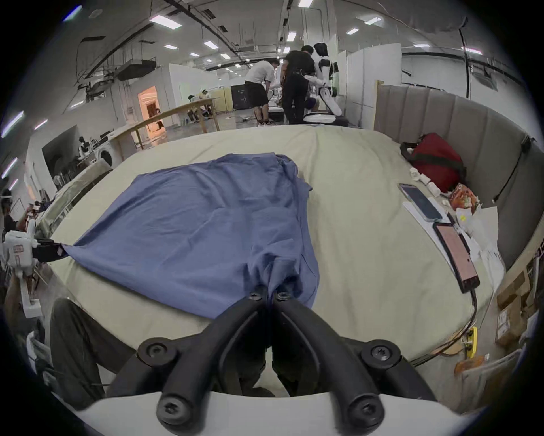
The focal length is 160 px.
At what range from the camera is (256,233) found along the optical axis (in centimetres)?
22.0

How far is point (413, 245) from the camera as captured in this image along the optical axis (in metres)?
0.21

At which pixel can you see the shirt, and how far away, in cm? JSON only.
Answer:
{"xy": [205, 224], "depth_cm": 24.3}

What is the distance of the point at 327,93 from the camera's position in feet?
5.91

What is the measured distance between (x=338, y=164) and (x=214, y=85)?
8000mm

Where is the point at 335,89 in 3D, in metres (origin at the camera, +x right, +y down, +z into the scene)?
(0.943, -1.919, 1.776)

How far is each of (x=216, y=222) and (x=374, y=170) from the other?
44.5 cm

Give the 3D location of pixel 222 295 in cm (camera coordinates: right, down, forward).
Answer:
(-5.5, 8.6, 16.1)

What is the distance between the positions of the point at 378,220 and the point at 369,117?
3.12 m

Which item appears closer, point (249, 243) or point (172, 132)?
point (249, 243)

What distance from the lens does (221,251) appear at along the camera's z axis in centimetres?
20.5

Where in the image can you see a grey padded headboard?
[471,126]

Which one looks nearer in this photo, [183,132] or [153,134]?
[183,132]

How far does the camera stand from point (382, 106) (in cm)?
67.2

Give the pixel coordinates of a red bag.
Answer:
(436, 163)

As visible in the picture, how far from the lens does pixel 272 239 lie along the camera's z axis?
0.679 feet

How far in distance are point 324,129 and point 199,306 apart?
946mm

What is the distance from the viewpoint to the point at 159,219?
0.27m

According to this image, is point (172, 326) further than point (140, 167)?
No

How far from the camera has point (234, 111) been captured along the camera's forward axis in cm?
590.1
